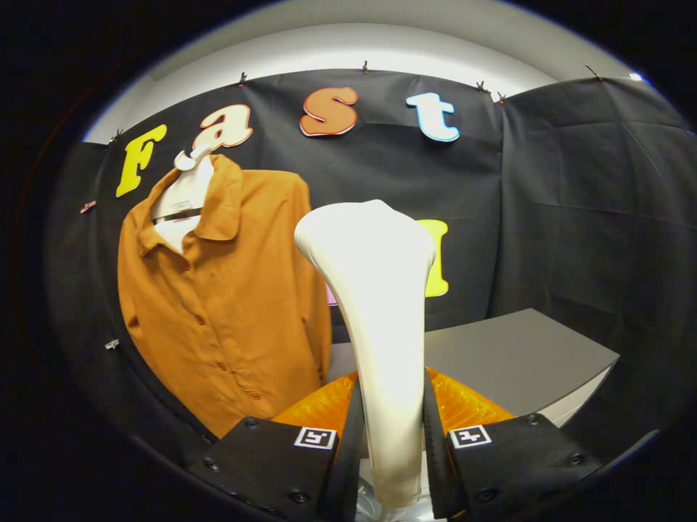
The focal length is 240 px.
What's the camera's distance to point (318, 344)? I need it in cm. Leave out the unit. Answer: 36.8
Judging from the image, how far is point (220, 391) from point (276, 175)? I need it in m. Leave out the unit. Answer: 0.435
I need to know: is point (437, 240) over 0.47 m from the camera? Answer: yes
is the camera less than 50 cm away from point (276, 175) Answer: yes
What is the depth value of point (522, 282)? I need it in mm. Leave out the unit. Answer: 824
